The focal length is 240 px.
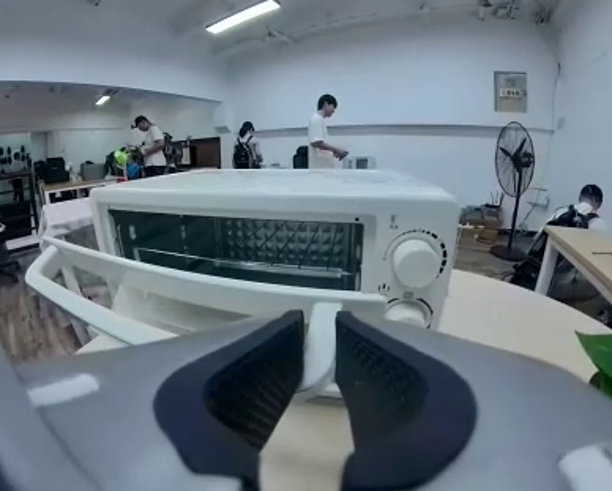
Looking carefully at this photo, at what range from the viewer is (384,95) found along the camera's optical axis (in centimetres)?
304.0

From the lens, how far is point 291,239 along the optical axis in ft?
1.643

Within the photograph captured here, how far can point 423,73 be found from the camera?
8.578 ft

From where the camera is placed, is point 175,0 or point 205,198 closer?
point 205,198

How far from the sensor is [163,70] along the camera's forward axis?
9.850ft

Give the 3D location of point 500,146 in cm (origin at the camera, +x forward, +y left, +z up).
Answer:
(212.4, -231.1, 106.5)

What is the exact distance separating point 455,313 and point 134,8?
16.543 feet

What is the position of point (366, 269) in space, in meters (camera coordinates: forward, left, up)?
(0.216, -0.055, -0.023)

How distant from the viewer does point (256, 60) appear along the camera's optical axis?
3785 mm

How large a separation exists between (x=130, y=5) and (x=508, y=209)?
653.1cm

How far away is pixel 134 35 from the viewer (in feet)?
7.626

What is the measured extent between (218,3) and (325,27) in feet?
5.843

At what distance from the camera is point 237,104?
4.448 m

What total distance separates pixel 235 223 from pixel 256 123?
4652mm

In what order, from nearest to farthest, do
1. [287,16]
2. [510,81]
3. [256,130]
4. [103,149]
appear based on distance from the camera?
[510,81] → [287,16] → [256,130] → [103,149]

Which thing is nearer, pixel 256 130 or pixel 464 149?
pixel 464 149

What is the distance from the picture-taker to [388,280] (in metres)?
0.213

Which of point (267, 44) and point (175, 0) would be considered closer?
point (175, 0)

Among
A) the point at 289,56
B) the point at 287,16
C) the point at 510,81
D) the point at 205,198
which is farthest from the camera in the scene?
the point at 289,56

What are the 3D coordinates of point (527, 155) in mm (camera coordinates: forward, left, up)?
(1754, -2290, 806)

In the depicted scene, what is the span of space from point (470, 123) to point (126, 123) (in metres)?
8.939

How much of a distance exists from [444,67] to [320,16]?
6.921 feet

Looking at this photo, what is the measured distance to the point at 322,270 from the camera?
48.1cm
